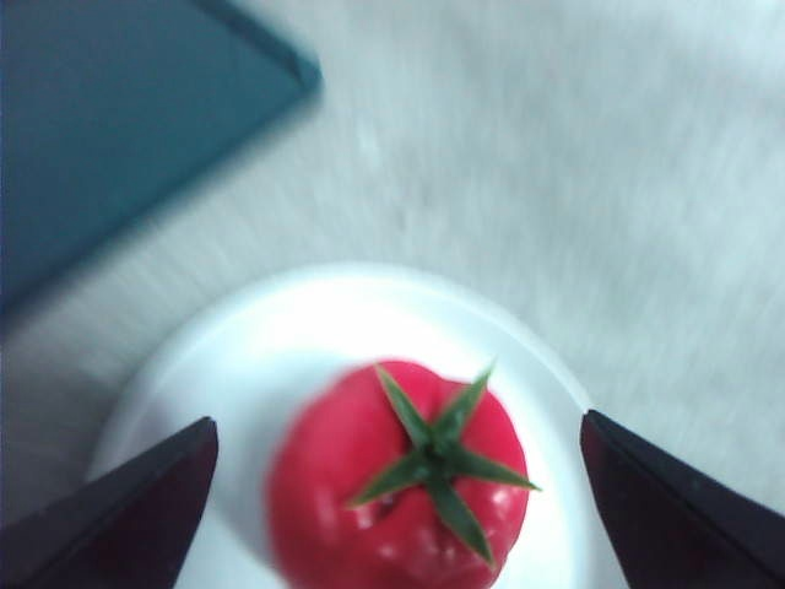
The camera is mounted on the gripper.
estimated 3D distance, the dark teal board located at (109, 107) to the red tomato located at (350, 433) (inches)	8.2
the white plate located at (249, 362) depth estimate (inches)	8.5
